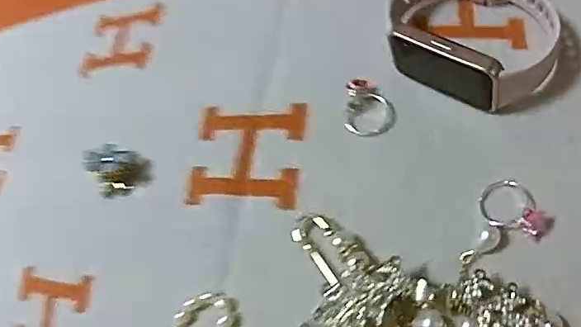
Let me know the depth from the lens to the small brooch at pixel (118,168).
206 millimeters
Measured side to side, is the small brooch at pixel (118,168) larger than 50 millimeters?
No
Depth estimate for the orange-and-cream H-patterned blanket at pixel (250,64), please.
209 millimeters
